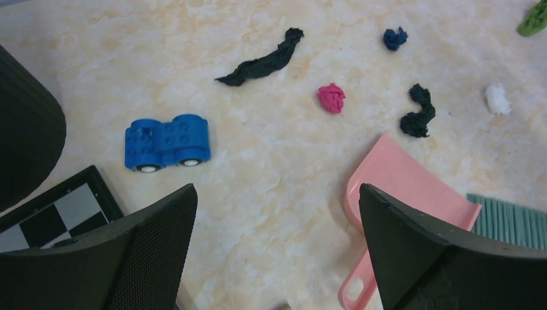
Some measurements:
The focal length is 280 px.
1. A horizontal scan of the image sees the blue toy car before the pink dustpan. At which edge, left or right, does the scan finish?
right
2. Seen from the wrist camera, should the robot steer its gripper left or right to approach the pink dustpan?
right
3. Dragging the blue toy car to the right in the image: away from the centre or toward the centre?
toward the centre
